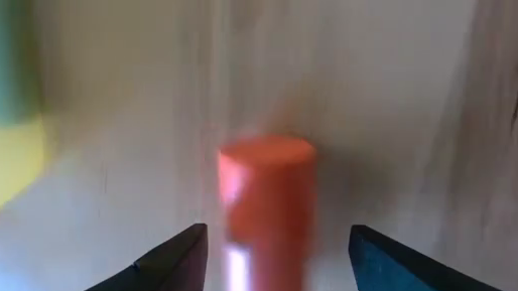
Given the wrist camera frame, should the end effector be moved up or down to point directly at the red-orange cylinder block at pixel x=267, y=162?
a) down b) up
b
